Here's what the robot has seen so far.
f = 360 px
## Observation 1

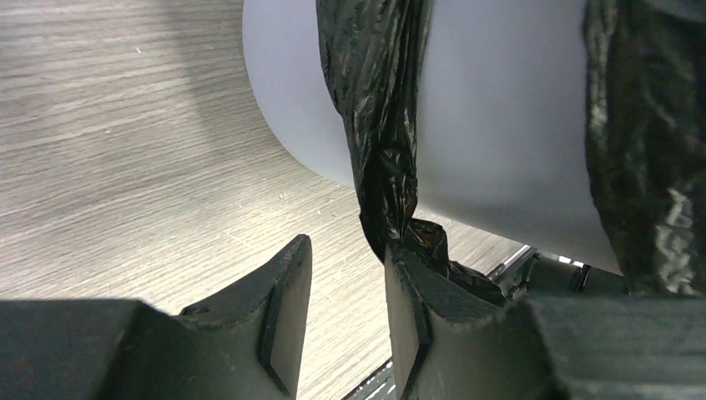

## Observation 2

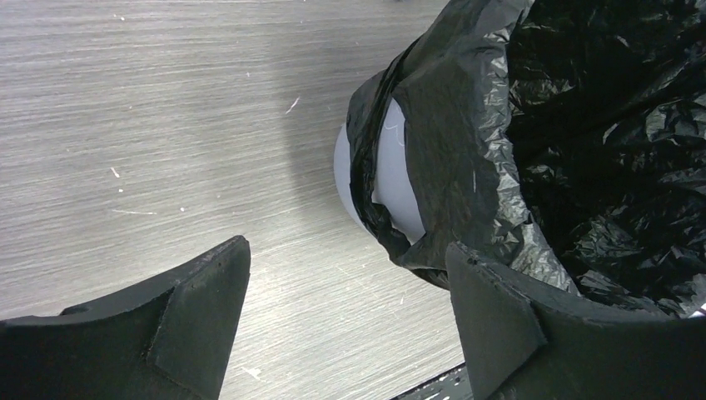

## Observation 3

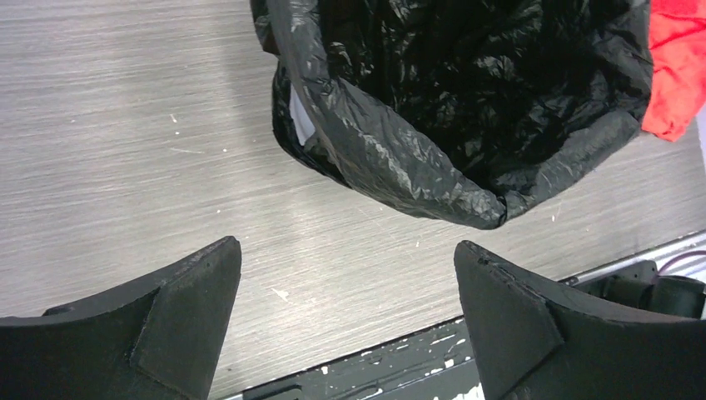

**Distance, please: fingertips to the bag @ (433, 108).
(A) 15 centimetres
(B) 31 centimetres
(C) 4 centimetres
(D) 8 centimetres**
(B)

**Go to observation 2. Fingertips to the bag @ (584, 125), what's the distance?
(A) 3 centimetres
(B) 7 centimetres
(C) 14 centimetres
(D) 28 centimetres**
(D)

